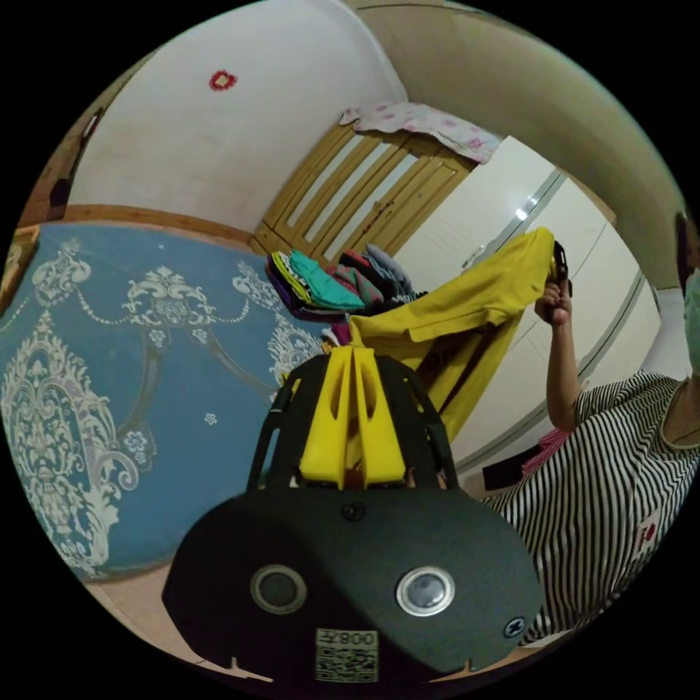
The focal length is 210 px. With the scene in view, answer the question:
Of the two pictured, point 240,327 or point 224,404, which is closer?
point 224,404

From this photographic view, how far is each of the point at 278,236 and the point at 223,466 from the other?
3187 mm

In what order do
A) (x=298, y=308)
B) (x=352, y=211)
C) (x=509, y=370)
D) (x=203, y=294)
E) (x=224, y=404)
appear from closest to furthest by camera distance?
(x=224, y=404), (x=203, y=294), (x=298, y=308), (x=509, y=370), (x=352, y=211)

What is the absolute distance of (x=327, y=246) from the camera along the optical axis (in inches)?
92.58

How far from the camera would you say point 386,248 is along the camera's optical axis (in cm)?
200.3

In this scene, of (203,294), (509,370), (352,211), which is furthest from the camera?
(352,211)

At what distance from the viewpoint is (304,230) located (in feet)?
8.10

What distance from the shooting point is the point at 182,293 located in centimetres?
59.3

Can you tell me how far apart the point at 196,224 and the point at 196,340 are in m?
3.04

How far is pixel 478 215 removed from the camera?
1.48 metres

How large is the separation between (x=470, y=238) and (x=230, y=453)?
87.79 inches

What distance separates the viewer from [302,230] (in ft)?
8.15

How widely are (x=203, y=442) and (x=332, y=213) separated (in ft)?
9.05

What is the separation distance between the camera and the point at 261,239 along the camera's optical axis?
2.84 metres

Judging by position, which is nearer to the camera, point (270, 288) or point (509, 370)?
point (270, 288)

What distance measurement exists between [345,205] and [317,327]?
2.00 metres

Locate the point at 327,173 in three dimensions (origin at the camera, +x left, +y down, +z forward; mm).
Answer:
(366, -2509, 2172)

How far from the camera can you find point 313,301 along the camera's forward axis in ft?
3.32

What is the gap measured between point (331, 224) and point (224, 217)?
1751mm

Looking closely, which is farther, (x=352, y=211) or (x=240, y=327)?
(x=352, y=211)

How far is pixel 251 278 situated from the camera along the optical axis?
100.6 cm

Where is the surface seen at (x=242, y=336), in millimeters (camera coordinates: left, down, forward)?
(409, -69, 687)

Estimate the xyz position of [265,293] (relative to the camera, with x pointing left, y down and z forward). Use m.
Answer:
(0.473, -0.331, 1.013)
